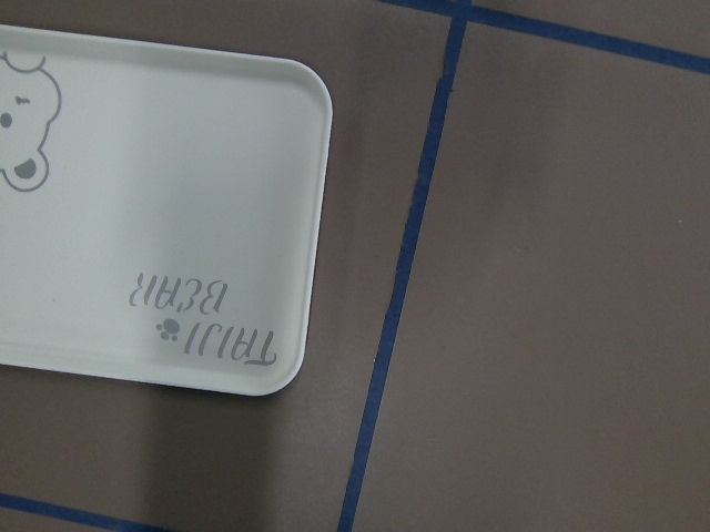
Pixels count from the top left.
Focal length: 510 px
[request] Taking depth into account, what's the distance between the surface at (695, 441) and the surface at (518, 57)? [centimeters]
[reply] 29.4 centimeters
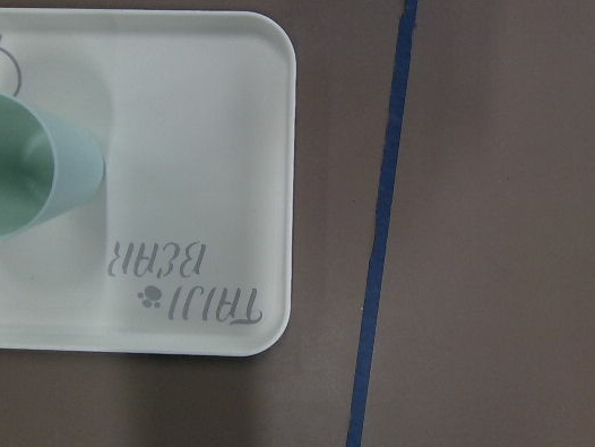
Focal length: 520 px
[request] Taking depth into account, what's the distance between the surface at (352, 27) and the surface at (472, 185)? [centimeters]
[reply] 12.9 centimeters
